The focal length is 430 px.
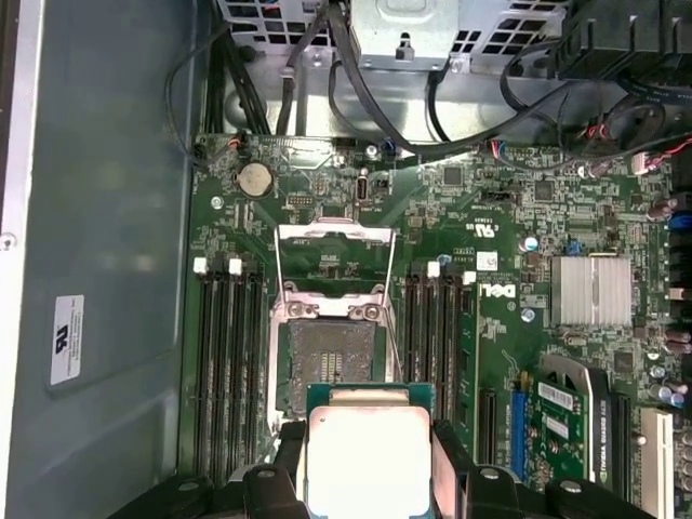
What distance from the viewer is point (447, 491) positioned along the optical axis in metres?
0.123

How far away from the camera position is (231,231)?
26.5 cm

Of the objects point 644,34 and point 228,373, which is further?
point 228,373

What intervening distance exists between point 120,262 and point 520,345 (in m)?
0.227

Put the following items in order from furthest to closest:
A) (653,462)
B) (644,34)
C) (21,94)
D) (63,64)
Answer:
(653,462) > (644,34) > (63,64) > (21,94)

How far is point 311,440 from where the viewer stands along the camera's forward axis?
146 millimetres

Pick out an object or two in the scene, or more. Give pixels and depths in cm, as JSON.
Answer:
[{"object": "open socket", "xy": [330, 355], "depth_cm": 25.6}, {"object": "cpu", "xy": [368, 460], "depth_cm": 14.6}]

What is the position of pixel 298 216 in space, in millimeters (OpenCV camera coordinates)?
(-28, -29, 266)

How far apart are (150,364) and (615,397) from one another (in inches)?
10.47

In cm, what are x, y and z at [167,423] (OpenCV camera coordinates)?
(-10.5, 9.4, 25.2)

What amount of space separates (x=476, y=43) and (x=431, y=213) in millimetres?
112

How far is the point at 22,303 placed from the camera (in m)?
0.114

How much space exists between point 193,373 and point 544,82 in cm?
29.7

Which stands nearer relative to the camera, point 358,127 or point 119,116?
point 119,116

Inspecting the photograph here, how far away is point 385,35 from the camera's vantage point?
7.46 inches

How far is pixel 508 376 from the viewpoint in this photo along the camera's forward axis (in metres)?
0.263

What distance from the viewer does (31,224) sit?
0.383ft

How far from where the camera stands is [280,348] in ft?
0.848
